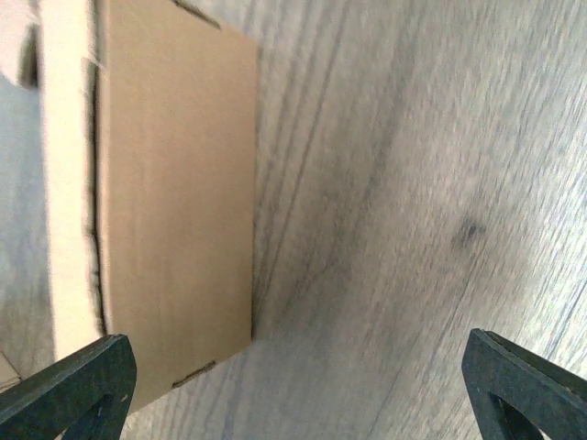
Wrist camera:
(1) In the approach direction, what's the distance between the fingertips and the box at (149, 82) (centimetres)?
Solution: Approx. 8.2 centimeters
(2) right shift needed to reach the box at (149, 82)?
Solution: No
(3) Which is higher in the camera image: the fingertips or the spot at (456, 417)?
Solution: The fingertips
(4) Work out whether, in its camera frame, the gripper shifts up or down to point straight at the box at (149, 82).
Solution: Up
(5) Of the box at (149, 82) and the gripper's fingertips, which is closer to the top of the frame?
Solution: The box at (149, 82)
